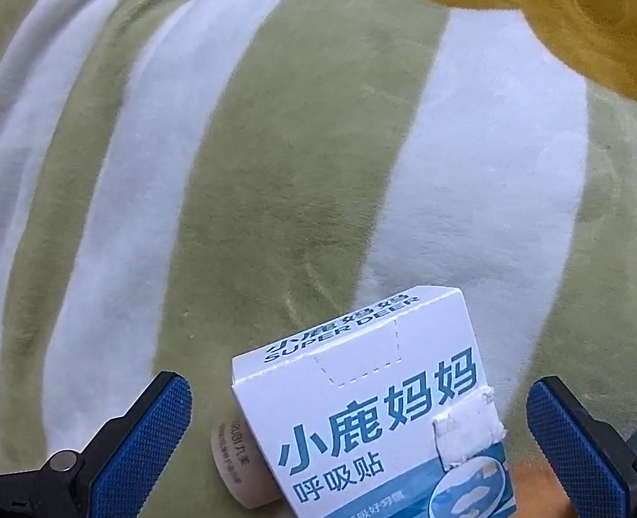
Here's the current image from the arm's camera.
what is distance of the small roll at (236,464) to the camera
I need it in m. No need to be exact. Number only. 0.11
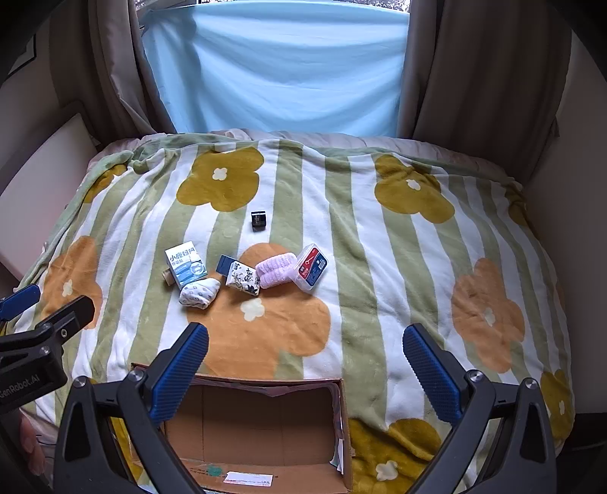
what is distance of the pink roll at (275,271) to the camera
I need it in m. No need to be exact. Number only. 0.41
